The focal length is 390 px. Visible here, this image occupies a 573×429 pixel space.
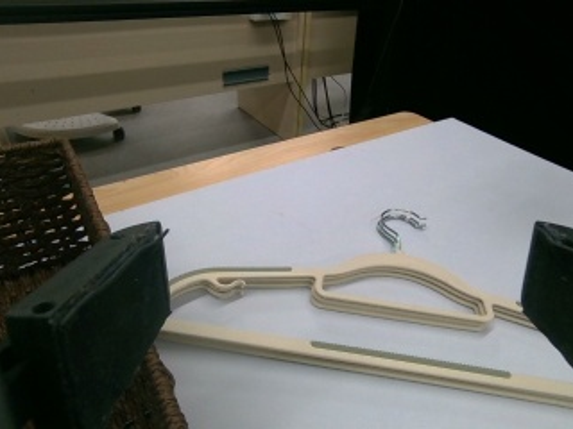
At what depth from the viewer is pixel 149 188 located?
20.00 inches

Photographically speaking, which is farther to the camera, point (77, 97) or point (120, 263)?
point (77, 97)

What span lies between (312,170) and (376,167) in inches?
3.71

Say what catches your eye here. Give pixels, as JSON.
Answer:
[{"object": "hanger", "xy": [389, 295]}]

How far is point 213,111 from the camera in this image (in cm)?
219.8

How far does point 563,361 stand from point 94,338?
1.194 feet

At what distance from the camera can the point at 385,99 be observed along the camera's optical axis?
1486 millimetres

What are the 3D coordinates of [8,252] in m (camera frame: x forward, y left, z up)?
(0.335, 0.233, -0.032)

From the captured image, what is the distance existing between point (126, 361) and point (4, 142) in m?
1.506

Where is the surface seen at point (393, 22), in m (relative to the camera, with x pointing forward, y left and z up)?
(1.326, -0.371, 0.669)

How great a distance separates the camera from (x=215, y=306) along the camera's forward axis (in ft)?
1.106

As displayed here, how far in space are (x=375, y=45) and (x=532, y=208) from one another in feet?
3.758

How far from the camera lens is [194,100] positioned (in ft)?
7.593

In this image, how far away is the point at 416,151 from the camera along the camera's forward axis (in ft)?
1.953

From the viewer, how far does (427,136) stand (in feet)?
2.106

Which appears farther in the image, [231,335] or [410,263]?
[410,263]

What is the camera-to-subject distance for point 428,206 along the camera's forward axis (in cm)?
47.4

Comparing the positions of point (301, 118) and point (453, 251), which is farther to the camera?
point (301, 118)
